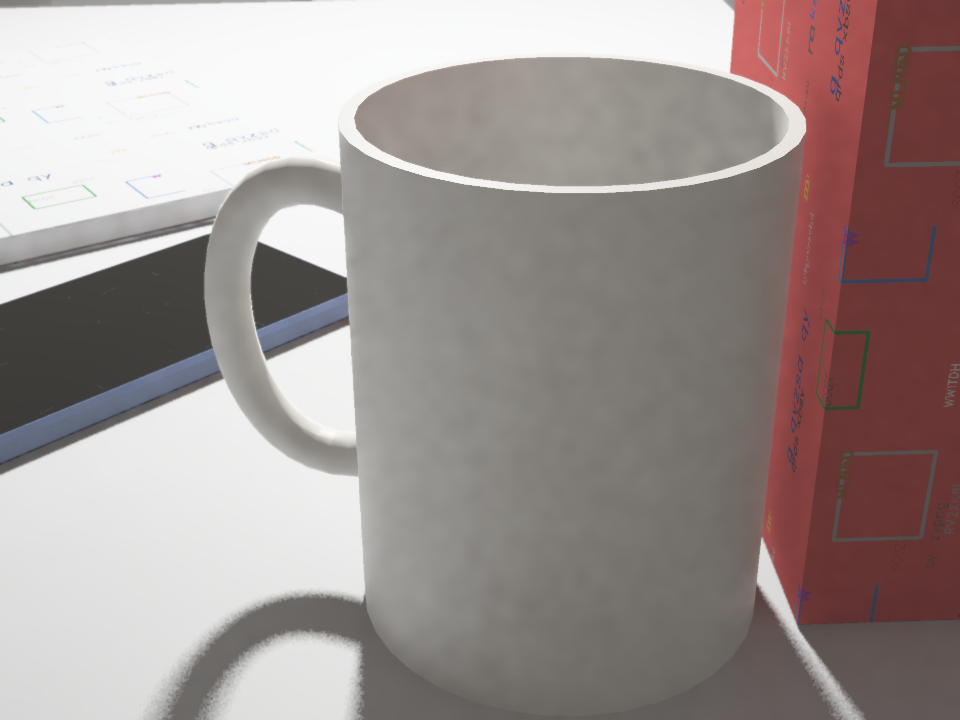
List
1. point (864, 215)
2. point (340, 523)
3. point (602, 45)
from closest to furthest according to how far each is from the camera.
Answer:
point (864, 215) < point (340, 523) < point (602, 45)

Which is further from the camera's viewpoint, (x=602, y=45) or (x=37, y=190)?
(x=602, y=45)

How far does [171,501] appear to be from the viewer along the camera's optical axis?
32.7cm

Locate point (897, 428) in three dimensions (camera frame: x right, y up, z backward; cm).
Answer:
(8.2, -1.3, -26.1)

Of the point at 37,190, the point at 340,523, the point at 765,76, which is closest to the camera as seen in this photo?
the point at 765,76

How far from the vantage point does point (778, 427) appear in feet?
0.96

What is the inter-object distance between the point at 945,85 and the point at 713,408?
0.224ft

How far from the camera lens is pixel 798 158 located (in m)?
0.23

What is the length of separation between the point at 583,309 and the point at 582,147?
0.08m

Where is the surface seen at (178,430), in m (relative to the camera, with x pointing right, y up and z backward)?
(-0.081, -0.019, -0.358)

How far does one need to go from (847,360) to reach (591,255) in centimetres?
6.7

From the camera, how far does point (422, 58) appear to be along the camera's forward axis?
27.42 inches

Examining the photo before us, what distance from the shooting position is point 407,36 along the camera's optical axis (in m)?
0.74

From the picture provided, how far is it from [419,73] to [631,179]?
53 mm

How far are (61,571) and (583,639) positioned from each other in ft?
0.41

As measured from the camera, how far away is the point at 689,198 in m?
0.21

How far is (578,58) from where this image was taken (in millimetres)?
283

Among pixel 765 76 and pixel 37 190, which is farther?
pixel 37 190

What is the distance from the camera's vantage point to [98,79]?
0.62 metres

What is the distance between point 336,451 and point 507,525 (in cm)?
6.5

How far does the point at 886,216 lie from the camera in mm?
240

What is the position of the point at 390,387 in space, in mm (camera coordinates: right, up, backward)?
(-16, -5, -244)
